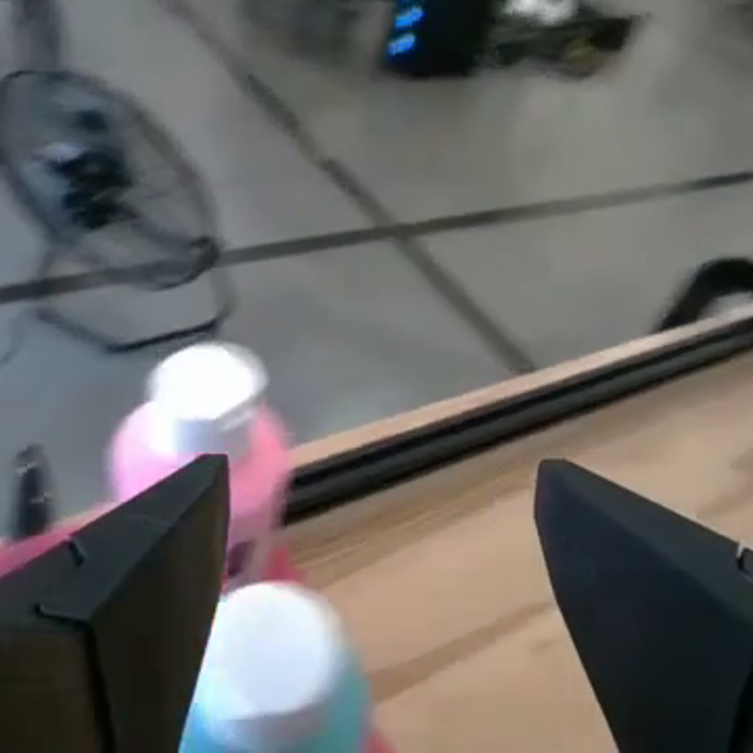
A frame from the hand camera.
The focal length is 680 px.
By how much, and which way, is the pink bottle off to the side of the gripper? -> Left: 4.2 centimeters.
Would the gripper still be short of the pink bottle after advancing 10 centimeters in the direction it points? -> No.
